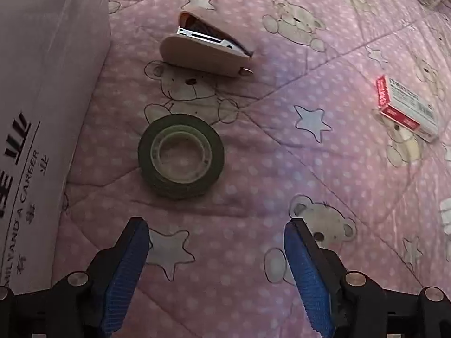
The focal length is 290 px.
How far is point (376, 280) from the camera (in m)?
0.156
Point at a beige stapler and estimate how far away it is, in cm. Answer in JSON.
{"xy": [204, 45], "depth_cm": 17.0}
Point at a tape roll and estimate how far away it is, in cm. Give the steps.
Position in the image: (173, 130)
Edge pixels: (139, 165), (222, 146)
Apparent span = √((222 − 139)² + (165 − 146)²) = 85 px
True span ≈ 4.7 cm
Depth = focal length × true span ÷ apparent span = 290 × 4.7 ÷ 85 = 16.0 cm
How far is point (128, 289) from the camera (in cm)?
8.8
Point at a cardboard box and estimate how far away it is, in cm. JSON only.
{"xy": [400, 104], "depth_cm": 19.8}
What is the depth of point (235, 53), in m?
0.174
